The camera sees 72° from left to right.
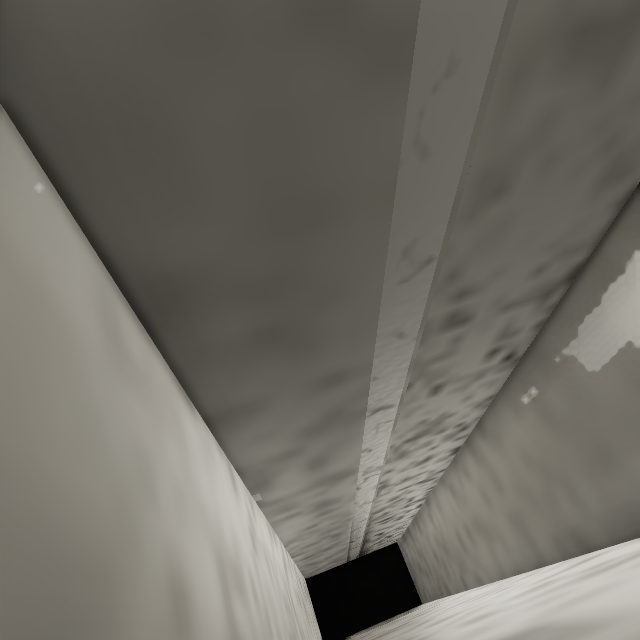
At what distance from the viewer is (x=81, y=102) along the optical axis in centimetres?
12.5

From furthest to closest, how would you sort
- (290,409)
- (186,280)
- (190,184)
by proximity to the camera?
(290,409)
(186,280)
(190,184)

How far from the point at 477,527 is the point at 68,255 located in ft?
2.205

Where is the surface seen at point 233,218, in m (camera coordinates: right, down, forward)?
(-0.034, -0.040, 0.174)

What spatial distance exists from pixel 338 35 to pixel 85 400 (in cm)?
12.8

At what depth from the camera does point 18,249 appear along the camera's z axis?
0.103 metres

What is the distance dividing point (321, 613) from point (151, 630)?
50.22 inches

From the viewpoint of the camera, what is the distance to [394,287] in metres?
0.250

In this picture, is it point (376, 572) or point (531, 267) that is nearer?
point (531, 267)

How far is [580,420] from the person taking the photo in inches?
14.04

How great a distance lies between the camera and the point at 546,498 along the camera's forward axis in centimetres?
43.9

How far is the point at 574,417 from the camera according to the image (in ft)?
1.190

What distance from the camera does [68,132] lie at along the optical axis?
13.0 cm

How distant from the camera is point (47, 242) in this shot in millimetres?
122

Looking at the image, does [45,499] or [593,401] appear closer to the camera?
[45,499]

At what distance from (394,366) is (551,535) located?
0.286 m

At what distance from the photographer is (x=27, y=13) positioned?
0.106 meters

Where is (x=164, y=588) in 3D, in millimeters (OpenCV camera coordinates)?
(-46, 80, 131)

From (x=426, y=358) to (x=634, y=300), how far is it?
0.454ft

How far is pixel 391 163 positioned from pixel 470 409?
1.224ft

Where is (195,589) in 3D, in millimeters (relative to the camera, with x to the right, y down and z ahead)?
(-46, 99, 161)

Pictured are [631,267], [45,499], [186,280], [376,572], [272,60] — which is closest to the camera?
[45,499]
